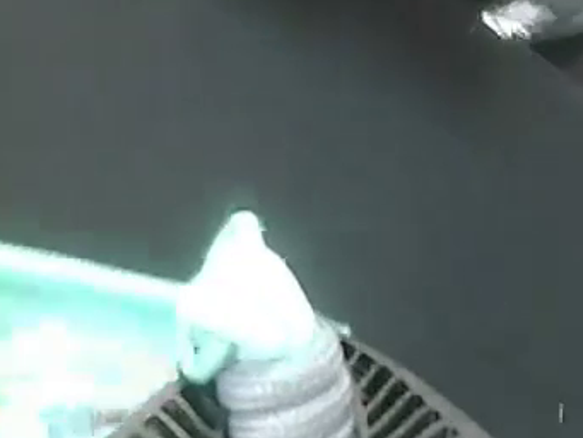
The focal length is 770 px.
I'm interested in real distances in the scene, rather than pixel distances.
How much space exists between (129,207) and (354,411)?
277 millimetres

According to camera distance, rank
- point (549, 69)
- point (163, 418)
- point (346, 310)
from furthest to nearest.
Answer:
point (549, 69) → point (346, 310) → point (163, 418)

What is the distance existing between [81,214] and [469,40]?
0.802 ft

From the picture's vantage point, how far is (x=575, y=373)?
0.37 meters

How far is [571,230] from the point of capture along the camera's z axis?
0.41 meters

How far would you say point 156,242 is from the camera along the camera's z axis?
0.37 meters

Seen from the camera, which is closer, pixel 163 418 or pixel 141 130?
pixel 163 418

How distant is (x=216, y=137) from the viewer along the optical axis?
0.40 metres

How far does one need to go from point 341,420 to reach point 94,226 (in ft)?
0.90

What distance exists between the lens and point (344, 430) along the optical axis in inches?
4.46

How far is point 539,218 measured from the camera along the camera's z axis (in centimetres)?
40.7

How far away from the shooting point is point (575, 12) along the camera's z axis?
0.69 m

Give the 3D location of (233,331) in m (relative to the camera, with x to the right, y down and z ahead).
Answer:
(-0.008, 0.016, 0.111)

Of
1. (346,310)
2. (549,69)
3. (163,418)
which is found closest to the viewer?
(163,418)

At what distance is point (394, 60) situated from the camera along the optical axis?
0.44 m

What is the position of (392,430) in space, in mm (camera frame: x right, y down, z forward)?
(15, 31, 111)

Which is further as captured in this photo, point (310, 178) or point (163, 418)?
point (310, 178)

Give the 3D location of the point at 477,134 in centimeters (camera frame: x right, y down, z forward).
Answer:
(10.4, -4.7, 42.7)

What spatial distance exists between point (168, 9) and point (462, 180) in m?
0.18

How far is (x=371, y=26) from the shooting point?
1.486ft

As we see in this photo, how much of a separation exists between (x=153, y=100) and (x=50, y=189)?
0.07 m

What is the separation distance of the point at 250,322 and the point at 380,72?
346mm
